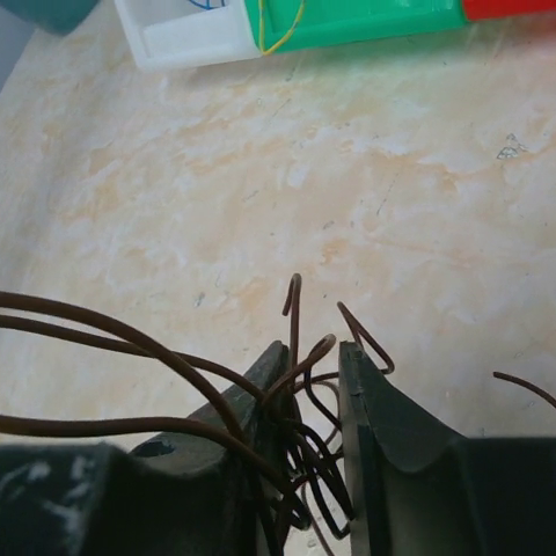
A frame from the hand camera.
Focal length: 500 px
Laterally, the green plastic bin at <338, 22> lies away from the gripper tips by 0.8 centimetres to the right.
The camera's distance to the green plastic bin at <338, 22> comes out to 23.8 centimetres.
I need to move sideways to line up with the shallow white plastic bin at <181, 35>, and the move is 8.9 centimetres to the left.
